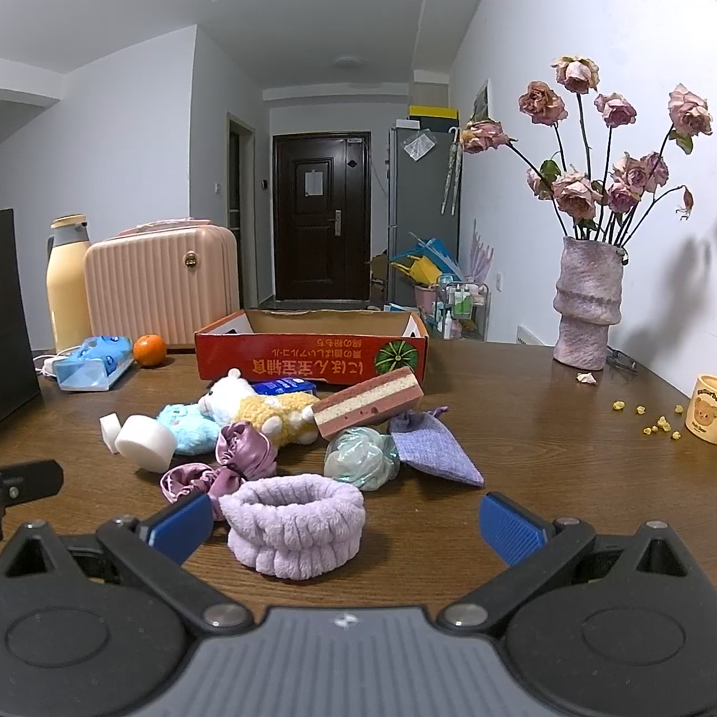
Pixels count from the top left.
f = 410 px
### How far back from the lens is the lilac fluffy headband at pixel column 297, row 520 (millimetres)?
256 millimetres

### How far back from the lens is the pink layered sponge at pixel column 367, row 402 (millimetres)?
367 millimetres

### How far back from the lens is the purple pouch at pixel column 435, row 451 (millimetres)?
354 millimetres

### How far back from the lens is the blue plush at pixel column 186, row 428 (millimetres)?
401 millimetres

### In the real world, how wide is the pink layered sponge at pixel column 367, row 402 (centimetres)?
3.9 centimetres

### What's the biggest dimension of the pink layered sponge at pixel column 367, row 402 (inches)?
3.9 inches

